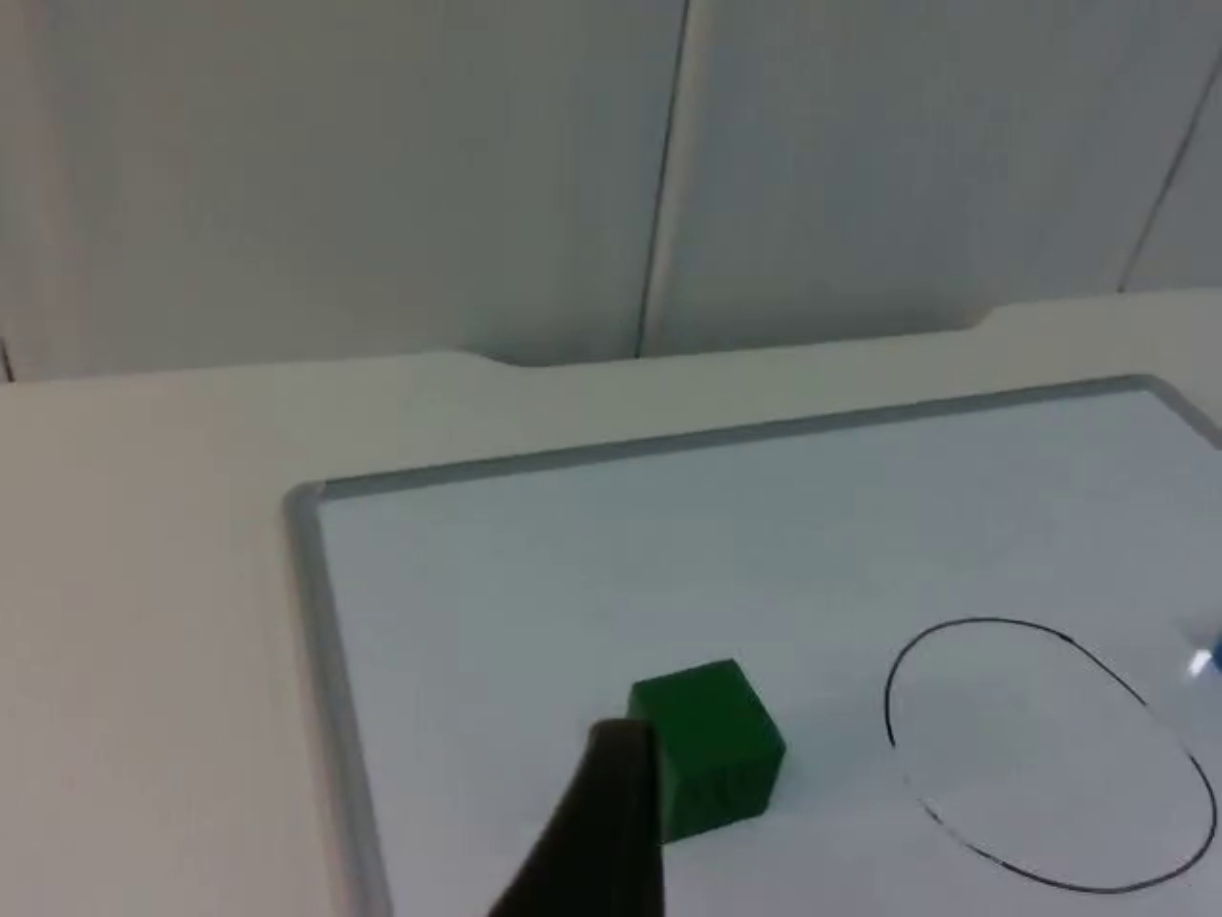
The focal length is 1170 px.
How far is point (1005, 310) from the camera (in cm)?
89.7
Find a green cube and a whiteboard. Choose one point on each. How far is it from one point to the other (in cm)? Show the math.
Green cube: at (718, 740), depth: about 46.9 cm
Whiteboard: at (489, 600), depth: about 59.0 cm
Gap across the image: about 11.4 cm
Depth gap = 59.0 - 46.9 = 12.1 cm
Distance = sqrt(gap across the image^2 + depth gap^2) = sqrt(11.4^2 + 12.1^2) = 16.6 cm
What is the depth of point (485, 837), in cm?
48.6
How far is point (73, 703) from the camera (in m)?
0.52
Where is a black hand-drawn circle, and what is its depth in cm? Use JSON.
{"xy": [961, 621], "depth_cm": 61.4}
